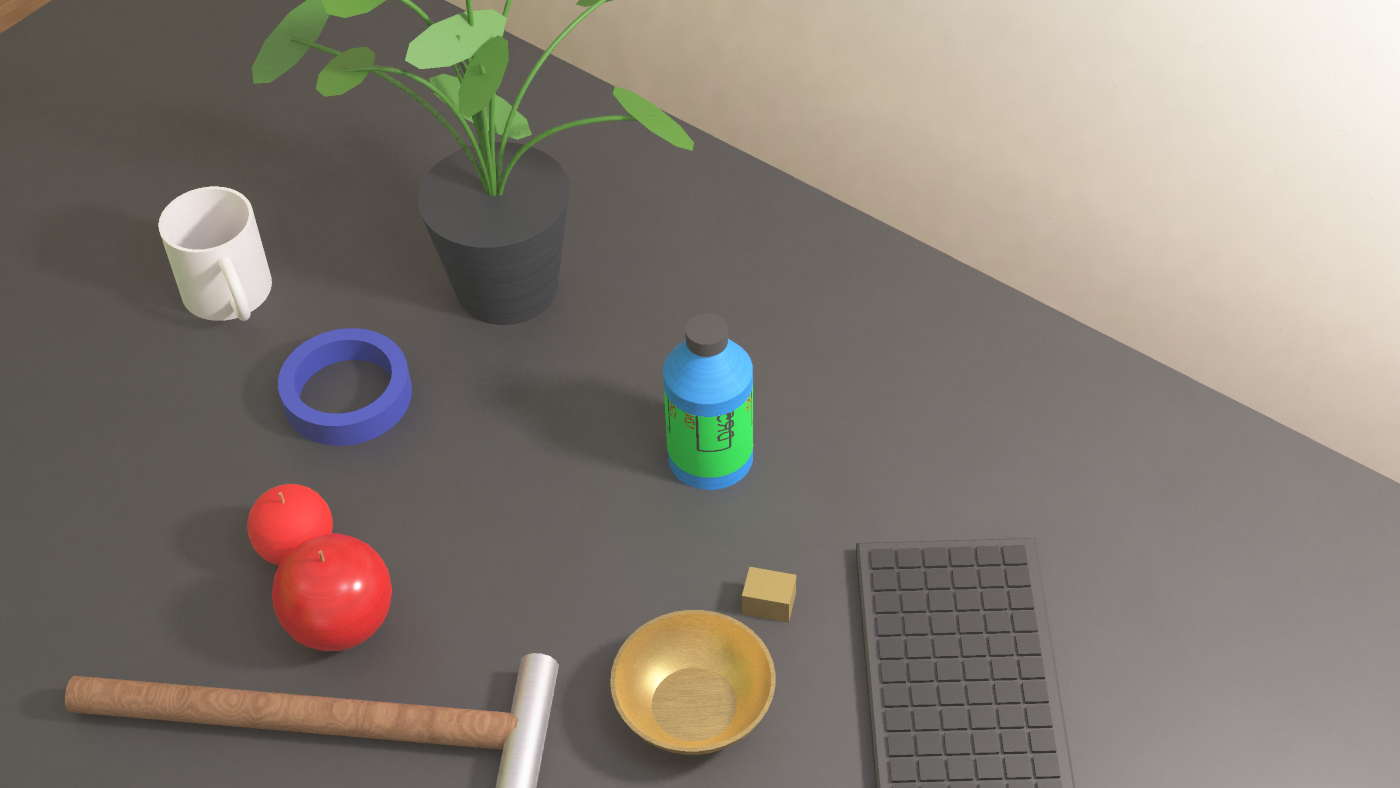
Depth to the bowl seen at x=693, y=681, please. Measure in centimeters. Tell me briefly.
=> Roughly 135 centimetres from the viewpoint.
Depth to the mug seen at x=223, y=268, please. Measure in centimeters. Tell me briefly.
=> Roughly 153 centimetres from the viewpoint.
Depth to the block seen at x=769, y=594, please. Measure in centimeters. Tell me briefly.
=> Roughly 137 centimetres from the viewpoint.
